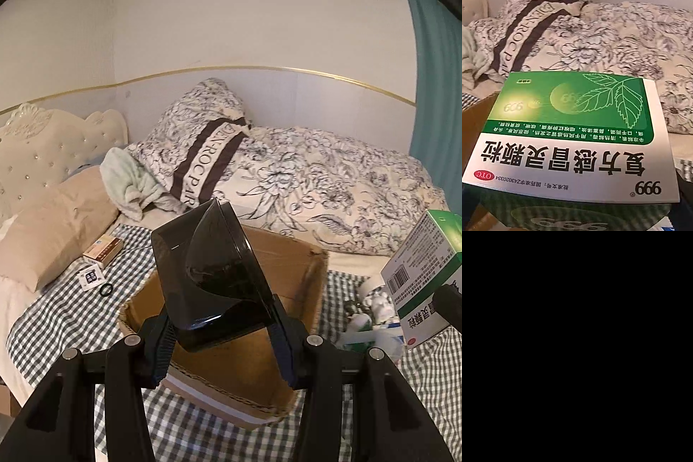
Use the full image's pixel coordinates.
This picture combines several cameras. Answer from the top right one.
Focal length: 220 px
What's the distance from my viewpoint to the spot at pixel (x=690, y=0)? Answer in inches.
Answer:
Around 36.3 in.
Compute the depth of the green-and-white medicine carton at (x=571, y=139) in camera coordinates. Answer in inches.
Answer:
Roughly 3.7 in from the viewpoint.
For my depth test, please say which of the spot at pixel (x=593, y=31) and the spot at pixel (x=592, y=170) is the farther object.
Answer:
The spot at pixel (x=593, y=31) is the farther one.
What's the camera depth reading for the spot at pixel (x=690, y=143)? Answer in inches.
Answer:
About 20.5 in.
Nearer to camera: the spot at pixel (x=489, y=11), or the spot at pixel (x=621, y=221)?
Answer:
The nearer one is the spot at pixel (x=621, y=221).
